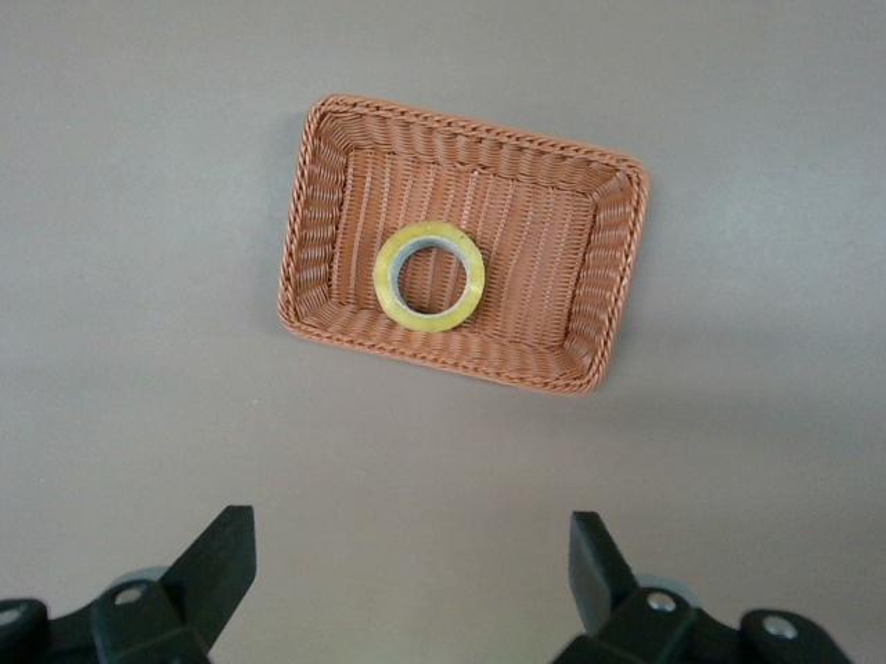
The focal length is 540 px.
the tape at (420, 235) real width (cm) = 11.4
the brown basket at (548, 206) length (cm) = 34.6
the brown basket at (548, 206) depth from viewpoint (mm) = 584
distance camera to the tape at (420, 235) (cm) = 55.5
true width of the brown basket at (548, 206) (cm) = 24.6
